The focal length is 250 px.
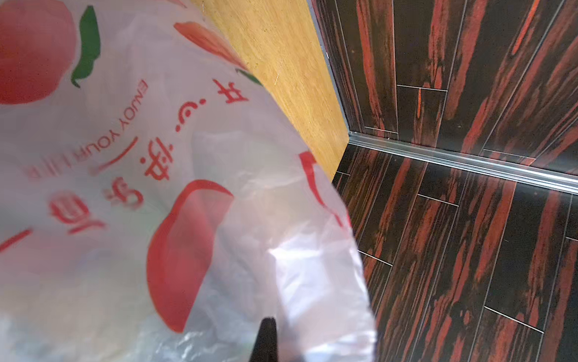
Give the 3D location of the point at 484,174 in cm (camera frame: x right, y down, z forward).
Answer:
(56.7, -1.6, 76.2)

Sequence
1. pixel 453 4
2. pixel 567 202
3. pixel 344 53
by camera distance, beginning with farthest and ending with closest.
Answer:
pixel 567 202 → pixel 344 53 → pixel 453 4

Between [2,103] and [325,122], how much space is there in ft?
2.175

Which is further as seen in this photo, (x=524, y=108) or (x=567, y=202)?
(x=567, y=202)

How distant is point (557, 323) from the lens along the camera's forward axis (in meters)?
0.595

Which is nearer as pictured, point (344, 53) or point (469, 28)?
point (469, 28)

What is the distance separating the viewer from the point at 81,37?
0.108 m

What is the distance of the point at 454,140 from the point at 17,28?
2.809 ft

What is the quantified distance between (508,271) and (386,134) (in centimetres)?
47.2

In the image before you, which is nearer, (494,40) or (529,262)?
(494,40)

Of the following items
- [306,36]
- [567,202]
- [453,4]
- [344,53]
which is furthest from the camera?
[567,202]

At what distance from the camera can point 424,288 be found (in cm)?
70.3

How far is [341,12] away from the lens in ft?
1.733

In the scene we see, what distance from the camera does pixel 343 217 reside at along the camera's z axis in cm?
9.7

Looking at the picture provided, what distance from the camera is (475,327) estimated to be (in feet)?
2.093

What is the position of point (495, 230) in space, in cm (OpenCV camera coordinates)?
(55.3, 12.5, 70.1)

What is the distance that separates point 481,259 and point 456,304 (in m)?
0.130

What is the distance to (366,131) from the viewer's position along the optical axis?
89.5 centimetres

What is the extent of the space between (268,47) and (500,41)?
38.8 cm

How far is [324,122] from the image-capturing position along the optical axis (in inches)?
27.46

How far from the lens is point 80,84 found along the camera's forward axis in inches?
4.13

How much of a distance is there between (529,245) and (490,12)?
0.559 metres

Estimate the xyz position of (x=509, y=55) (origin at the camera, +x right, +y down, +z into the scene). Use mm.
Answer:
(378, -201, 459)
